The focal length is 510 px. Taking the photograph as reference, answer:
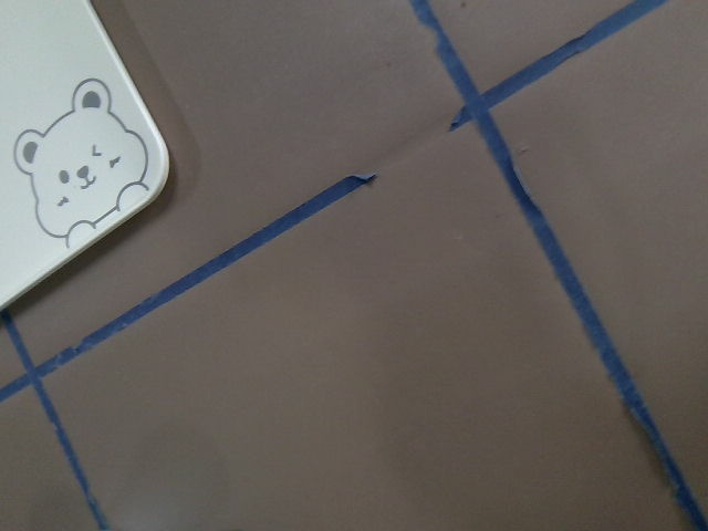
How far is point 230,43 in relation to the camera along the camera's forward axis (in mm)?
350

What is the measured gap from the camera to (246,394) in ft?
1.197

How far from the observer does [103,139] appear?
1.246 ft

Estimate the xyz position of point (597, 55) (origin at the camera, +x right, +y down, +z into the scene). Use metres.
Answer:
(0.138, -0.118, 0.290)

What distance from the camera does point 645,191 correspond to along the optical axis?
0.947 ft

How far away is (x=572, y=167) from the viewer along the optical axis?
298 millimetres

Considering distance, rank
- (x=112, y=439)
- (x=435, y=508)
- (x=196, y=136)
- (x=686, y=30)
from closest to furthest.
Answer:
(x=686, y=30) < (x=435, y=508) < (x=196, y=136) < (x=112, y=439)

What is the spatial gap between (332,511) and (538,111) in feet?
0.963

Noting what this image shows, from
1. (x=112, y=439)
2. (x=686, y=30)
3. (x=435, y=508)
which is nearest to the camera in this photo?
(x=686, y=30)

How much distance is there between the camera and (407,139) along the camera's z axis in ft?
1.057

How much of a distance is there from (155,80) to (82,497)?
0.332 metres

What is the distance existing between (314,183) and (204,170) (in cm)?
8.3

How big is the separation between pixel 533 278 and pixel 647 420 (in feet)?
0.341

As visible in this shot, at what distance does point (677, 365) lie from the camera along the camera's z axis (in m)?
0.290

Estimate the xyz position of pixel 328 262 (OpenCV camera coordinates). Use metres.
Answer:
(-0.018, -0.001, 0.342)

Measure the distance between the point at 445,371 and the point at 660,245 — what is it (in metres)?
0.145

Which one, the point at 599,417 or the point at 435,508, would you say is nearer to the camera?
the point at 599,417

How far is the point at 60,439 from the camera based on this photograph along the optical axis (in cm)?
41.2

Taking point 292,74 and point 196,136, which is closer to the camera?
point 292,74

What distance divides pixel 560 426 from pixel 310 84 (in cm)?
26.7

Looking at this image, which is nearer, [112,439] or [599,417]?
[599,417]

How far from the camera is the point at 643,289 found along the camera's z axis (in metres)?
0.292

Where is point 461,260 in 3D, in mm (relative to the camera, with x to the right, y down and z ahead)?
(66, -2, 318)
